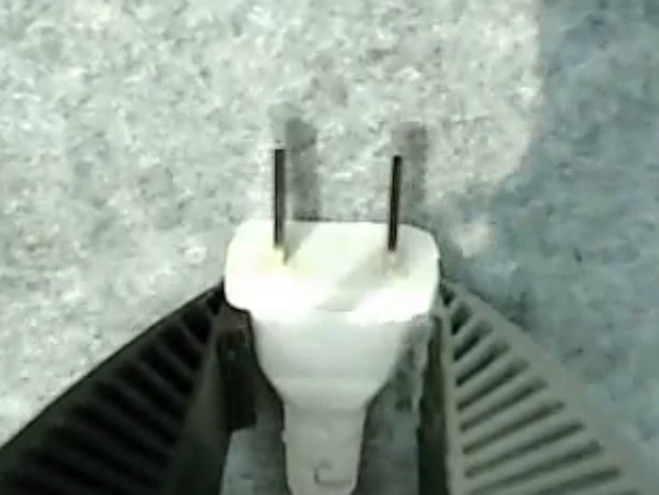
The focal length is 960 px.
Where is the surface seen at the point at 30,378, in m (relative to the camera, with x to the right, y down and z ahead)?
(-0.038, 0.017, 0.126)

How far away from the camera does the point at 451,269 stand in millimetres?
119

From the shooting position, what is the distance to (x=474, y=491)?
91 millimetres

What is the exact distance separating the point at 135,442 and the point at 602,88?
0.062 metres

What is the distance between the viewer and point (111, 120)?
0.104 metres

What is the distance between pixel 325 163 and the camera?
10.9 cm

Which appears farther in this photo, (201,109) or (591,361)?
(591,361)

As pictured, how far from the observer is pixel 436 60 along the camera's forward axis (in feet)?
0.336

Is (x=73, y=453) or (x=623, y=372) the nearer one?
(x=73, y=453)

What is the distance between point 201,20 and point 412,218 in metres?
0.035

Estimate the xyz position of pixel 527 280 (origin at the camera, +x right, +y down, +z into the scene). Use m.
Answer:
(0.025, 0.004, 0.120)

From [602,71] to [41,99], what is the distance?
0.199 ft

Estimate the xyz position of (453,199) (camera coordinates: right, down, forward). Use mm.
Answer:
(15, -6, 113)

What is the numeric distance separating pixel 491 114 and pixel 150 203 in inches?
1.58

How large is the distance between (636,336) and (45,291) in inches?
2.95

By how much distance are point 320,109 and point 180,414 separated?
0.119 feet

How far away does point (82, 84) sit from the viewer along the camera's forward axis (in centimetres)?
10.2

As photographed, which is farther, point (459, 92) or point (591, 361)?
point (591, 361)

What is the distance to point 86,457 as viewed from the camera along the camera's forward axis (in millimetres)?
96

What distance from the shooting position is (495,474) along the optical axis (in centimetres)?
9.3

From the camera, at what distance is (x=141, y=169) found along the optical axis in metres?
0.108
